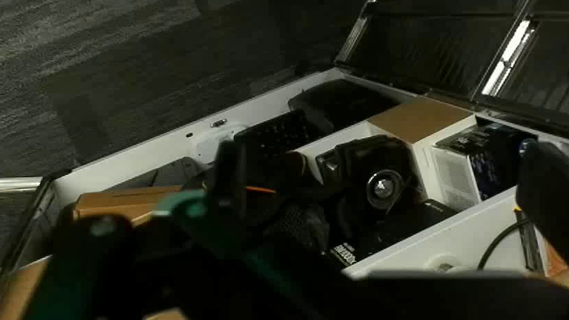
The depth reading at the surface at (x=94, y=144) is 1.44 m.
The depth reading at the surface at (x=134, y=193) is 1.07 m.
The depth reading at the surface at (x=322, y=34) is 1.52 m.
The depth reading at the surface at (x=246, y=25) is 1.46 m.
